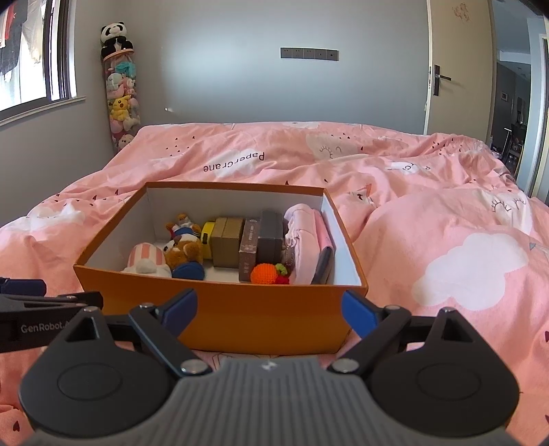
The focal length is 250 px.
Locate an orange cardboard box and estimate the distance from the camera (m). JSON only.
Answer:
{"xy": [260, 308], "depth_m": 0.229}

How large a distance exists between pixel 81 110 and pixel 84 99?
10.5 cm

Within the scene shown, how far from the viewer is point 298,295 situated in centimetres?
21.9

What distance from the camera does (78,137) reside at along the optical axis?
1373 millimetres

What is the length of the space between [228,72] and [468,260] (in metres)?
1.985

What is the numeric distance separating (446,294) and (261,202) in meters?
0.300

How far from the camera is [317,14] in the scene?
1.391 m

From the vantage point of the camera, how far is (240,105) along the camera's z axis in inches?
71.88

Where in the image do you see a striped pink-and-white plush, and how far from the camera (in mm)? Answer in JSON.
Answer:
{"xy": [146, 256], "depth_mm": 302}

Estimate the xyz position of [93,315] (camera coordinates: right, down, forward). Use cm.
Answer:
(-6.2, 3.0, 7.0)

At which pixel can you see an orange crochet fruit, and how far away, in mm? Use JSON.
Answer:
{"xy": [264, 273], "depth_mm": 343}

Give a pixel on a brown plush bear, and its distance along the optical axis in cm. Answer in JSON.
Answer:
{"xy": [183, 254], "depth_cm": 33.9}

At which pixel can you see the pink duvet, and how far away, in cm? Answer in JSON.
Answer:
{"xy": [446, 240], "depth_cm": 31.7}

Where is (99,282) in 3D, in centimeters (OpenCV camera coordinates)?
(-17.7, 5.3, 21.8)

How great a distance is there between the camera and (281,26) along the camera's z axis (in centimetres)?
146.9

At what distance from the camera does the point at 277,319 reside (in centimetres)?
23.8

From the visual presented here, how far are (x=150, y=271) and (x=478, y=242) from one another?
43.1cm

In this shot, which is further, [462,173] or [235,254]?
[462,173]

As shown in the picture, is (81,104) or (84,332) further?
(81,104)

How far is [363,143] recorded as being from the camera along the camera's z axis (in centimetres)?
88.8

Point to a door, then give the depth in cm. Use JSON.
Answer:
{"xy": [455, 68], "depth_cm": 134.0}

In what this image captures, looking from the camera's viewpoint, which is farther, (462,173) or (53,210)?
(462,173)

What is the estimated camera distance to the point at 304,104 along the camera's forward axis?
5.876 ft
